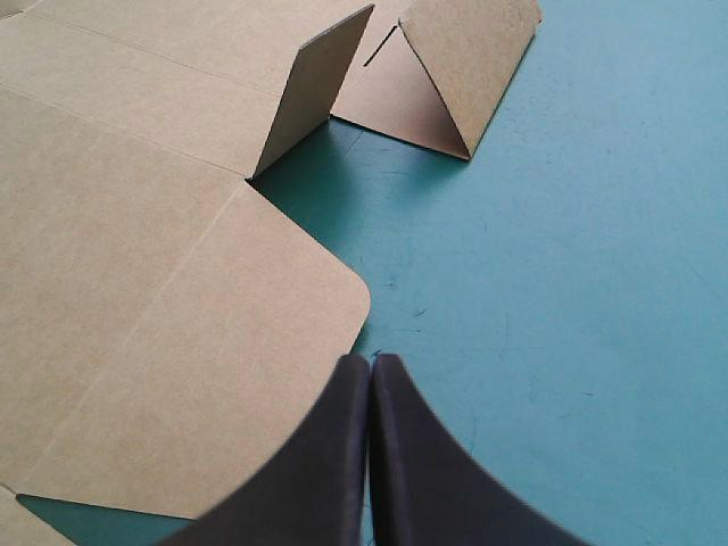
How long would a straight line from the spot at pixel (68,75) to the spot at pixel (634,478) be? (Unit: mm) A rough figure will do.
425
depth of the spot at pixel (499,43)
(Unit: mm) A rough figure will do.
404
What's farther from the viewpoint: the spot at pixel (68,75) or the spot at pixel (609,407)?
spot at pixel (68,75)
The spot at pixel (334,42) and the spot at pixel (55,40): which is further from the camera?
spot at pixel (55,40)
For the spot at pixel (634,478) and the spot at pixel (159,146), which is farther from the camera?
spot at pixel (159,146)
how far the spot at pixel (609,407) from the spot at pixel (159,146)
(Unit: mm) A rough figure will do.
298
